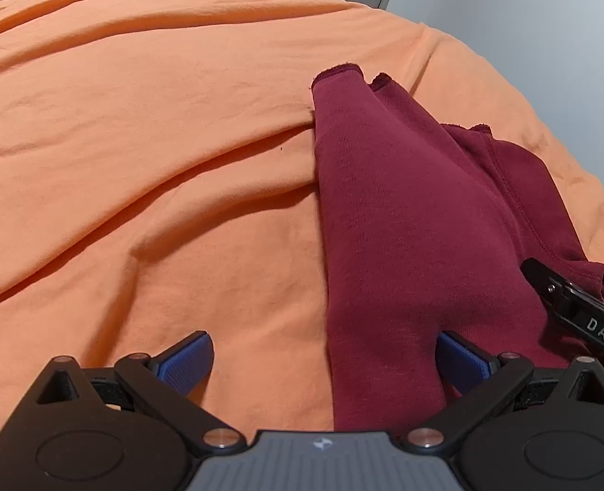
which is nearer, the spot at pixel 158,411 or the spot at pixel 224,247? spot at pixel 158,411
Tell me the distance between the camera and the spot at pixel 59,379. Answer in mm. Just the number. 76
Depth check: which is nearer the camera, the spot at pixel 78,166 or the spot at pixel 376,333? spot at pixel 376,333
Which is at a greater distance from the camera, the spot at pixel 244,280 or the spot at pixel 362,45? spot at pixel 362,45
